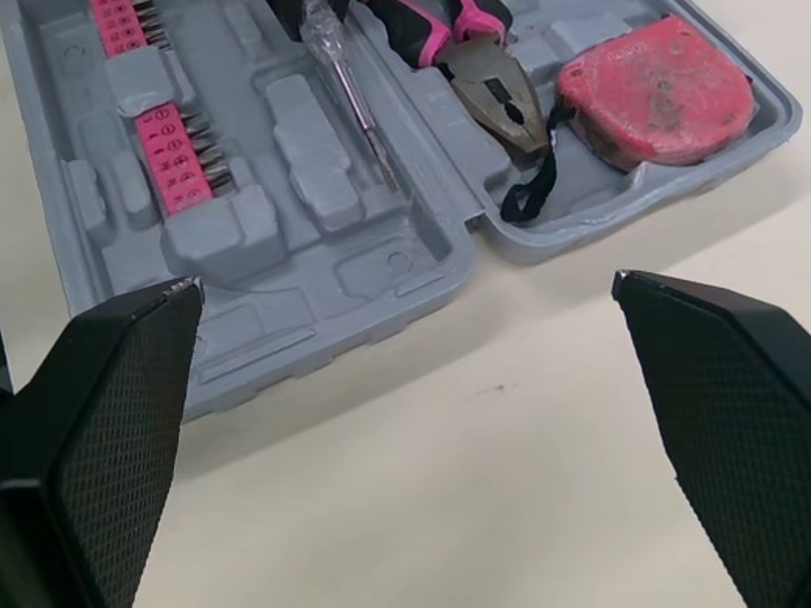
What depth does the camera see the grey tool case at? A rough figure will do. 20 cm
Can you tell whether the pink perforated handle near [173, 164] is broader than 3 cm? No
